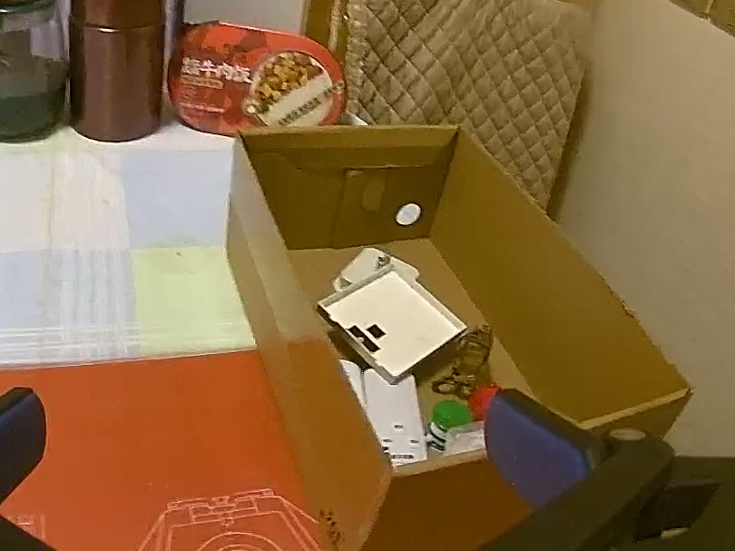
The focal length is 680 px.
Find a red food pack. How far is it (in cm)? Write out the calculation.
Position in the image: (230, 76)
Endpoints: (169, 78), (342, 78)
Size in pixels = 342 - 169 = 173 px
Actual size ~ 20.0 cm
Depth = focal length * actual size / size in pixels = 680 * 20.0 / 173 = 78.6 cm
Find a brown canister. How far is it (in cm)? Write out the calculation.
Position in the image: (114, 27)
Endpoints: (71, 48), (165, 50)
Size in pixels = sqrt((165 - 71)**2 + (50 - 48)**2) = 94 px
Actual size ~ 10.4 cm
Depth = focal length * actual size / size in pixels = 680 * 10.4 / 94 = 75.2 cm
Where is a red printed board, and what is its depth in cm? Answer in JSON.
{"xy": [165, 469], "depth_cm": 42.7}
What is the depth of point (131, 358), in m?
0.50
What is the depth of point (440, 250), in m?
0.65
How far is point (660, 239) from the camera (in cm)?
90.3
